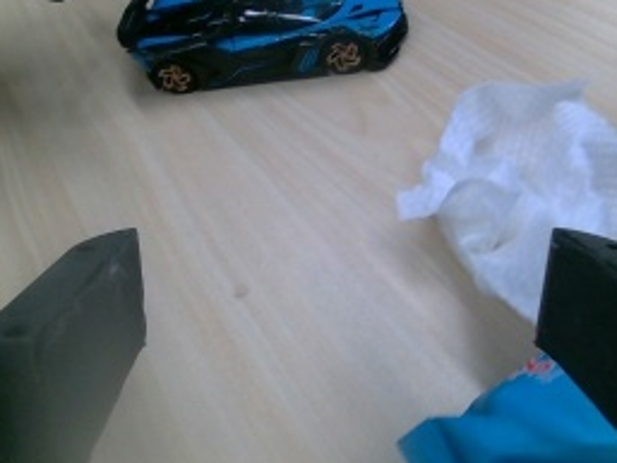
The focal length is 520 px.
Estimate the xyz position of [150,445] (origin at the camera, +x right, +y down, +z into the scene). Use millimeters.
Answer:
(-53, 71, 173)

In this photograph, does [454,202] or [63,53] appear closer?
[454,202]

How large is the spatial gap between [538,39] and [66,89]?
26.6 cm

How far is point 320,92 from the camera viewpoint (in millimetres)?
264

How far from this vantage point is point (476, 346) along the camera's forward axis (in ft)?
0.57

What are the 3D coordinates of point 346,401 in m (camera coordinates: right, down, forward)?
(0.012, 0.055, 0.171)

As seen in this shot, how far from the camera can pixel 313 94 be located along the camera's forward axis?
0.26m

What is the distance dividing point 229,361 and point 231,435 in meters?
0.03

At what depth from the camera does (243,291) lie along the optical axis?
20.3 cm

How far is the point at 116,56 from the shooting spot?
1.055ft

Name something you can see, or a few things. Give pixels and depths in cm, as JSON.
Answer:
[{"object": "car", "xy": [267, 29], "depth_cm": 26.1}, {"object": "packet", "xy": [553, 442], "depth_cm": 10.5}]

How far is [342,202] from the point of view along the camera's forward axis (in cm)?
22.0

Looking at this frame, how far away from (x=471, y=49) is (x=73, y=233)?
0.700 ft

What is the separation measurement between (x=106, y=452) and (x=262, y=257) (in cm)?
8.9

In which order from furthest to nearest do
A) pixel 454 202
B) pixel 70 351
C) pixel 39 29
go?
pixel 39 29
pixel 454 202
pixel 70 351

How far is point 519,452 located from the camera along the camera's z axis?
0.11 metres

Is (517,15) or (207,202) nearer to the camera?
(207,202)

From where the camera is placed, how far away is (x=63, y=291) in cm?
7.3
